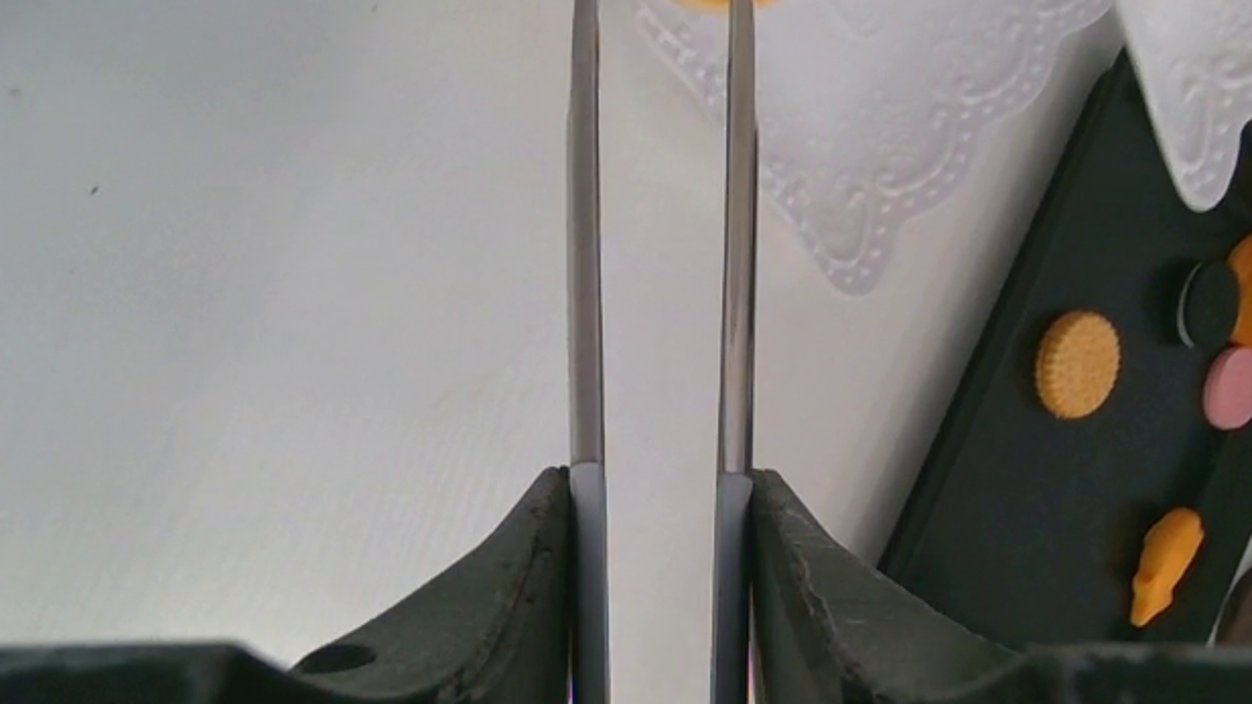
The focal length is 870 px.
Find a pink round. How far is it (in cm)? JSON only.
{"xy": [1234, 390], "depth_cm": 46.4}
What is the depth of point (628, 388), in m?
0.29
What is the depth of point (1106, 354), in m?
0.40
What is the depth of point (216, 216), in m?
0.23
